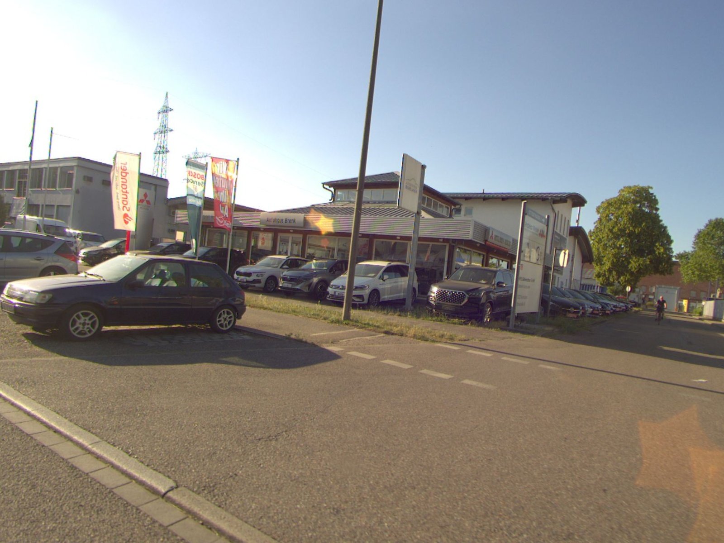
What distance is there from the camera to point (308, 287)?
16.8m

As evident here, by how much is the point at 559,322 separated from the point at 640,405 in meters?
9.32

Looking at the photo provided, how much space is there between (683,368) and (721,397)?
283 centimetres

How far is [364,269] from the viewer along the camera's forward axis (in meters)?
17.8

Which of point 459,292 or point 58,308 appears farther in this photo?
point 459,292

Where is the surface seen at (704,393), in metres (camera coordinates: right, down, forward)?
(5.67, 1.95, 7.05)

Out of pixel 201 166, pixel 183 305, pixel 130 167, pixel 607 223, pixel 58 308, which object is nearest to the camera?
pixel 58 308

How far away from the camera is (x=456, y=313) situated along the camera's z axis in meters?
13.3

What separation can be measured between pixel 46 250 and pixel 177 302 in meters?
7.28

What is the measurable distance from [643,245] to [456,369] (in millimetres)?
56565

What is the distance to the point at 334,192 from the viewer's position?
29.6 meters

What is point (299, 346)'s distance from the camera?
26.2 feet

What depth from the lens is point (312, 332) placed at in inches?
375

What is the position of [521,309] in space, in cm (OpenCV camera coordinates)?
(477, 110, 1310)

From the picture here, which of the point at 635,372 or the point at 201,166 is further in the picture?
the point at 201,166

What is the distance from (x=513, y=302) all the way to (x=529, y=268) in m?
1.54

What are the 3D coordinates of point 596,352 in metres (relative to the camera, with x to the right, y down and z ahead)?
(5.67, 1.89, 10.48)

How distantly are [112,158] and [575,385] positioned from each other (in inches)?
969

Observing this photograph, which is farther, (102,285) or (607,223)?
(607,223)

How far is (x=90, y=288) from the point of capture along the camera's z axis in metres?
6.86

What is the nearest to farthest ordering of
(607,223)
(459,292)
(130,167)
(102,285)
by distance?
(102,285), (459,292), (130,167), (607,223)

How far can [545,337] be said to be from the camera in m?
11.9

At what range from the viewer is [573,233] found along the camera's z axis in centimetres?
3864
